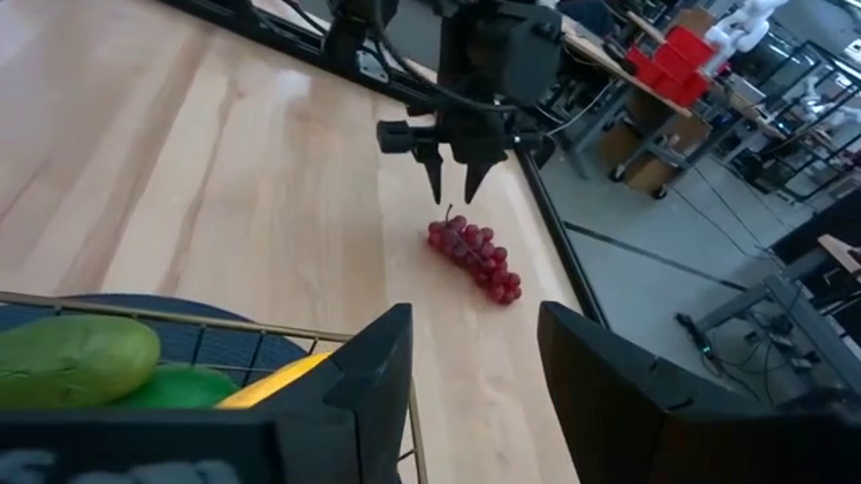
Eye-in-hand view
**Question:** If only the left half of the picture were kept, would the cucumber @ (180, 387) be cropped out?
[1] no
[2] yes
**Answer:** [1] no

**Question:** Should a stitched panorama frame go on the left or right edge to reveal more space on the side of the gripper opposite the cucumber @ (180, 387)?
[1] right
[2] left
**Answer:** [1] right

**Question:** Which side edge of the image, left or right, would the green bumpy fruit @ (78, 360) reach first if pushed sideways along the shortest route out?
[1] right
[2] left
**Answer:** [2] left

